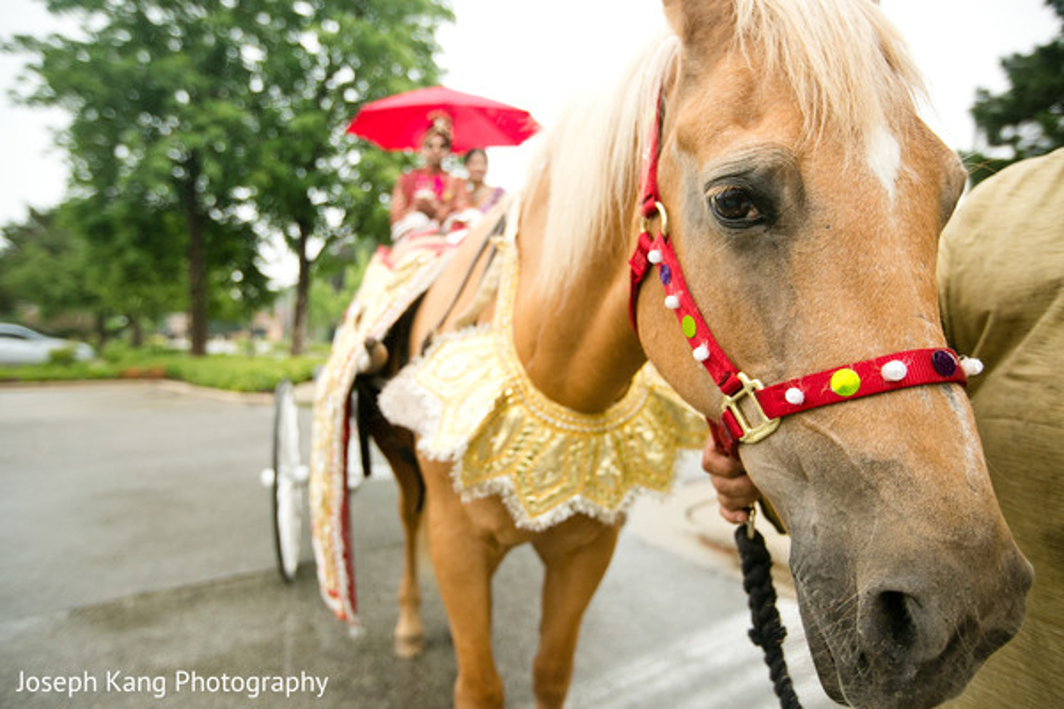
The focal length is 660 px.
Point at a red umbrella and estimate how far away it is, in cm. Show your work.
Location: (456, 105)
Edges: (352, 121), (538, 124)
Size in the image = √((538 - 352)² + (124 - 121)²) = 186 px
Actual size ≈ 100.0 cm
Depth = focal length · actual size / size in the image = 660 · 100.0 / 186 = 354.8 cm
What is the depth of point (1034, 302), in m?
1.336
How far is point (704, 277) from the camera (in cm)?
125.0
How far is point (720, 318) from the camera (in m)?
1.233
